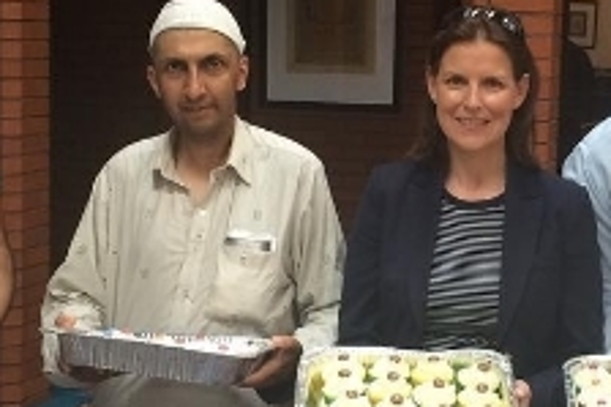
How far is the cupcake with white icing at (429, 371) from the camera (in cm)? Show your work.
Endpoints: (410, 370), (454, 370)
Real size ≈ 7.9 cm
Size in pixels = 454 - 410 = 44 px
Focal length ≈ 1510 px
Depth = focal length · real size / size in pixels = 1510 · 7.9 / 44 = 271.1 cm
